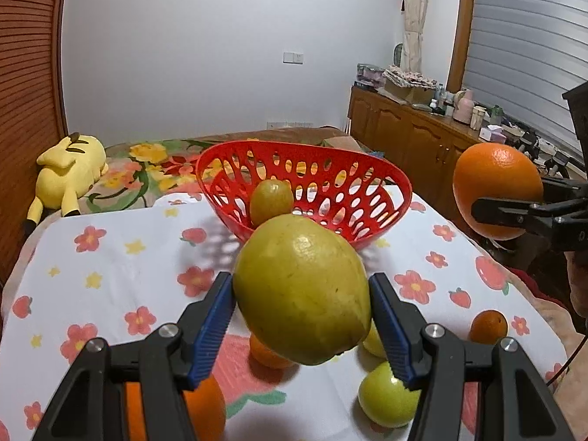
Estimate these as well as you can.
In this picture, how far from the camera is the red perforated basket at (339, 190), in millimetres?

393 mm

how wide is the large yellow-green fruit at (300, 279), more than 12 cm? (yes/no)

no

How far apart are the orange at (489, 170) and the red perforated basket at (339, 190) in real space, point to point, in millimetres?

246 mm

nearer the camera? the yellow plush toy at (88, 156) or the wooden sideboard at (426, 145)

the yellow plush toy

